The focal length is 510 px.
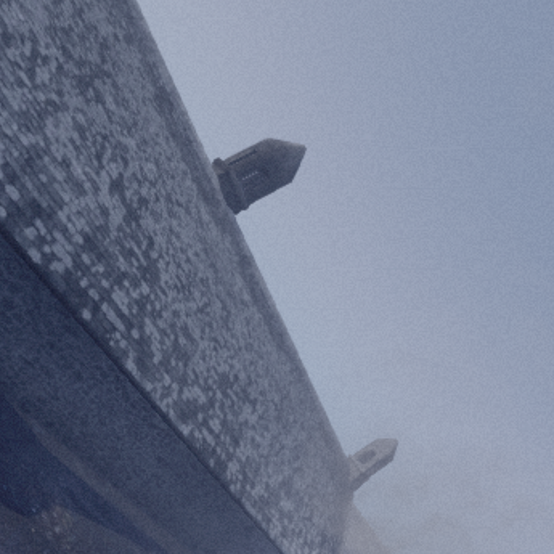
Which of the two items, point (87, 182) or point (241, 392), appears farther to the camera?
point (241, 392)

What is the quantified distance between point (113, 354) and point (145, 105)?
27.0 ft

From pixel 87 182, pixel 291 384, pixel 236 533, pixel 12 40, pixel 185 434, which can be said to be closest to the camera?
pixel 12 40

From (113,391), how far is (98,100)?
27.4 ft

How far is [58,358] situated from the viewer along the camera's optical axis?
15114 mm

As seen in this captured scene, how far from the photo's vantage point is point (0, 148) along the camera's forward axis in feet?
43.8

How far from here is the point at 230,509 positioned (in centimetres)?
2113

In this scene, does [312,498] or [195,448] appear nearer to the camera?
[195,448]

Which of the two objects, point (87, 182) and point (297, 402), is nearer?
point (87, 182)

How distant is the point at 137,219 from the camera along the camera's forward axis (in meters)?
17.4

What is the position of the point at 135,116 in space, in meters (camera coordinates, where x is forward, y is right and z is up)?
(18.02, -4.21, 4.76)

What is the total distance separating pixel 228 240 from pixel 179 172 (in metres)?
3.85

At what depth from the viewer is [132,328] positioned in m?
16.4

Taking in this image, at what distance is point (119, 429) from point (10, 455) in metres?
4.42

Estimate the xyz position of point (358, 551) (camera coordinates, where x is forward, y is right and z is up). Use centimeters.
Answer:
(4325, 739, -2529)

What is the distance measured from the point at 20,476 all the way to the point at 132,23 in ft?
45.4

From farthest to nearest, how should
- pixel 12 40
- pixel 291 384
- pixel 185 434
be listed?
pixel 291 384 → pixel 185 434 → pixel 12 40

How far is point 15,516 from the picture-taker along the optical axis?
11.1 meters

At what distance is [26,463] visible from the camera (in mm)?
13236

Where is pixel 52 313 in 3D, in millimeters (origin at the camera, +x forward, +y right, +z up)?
(14527, -5761, -1124)

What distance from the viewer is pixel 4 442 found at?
12962 mm

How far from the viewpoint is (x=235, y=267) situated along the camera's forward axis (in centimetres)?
2313

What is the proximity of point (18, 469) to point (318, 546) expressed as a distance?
69.6 ft
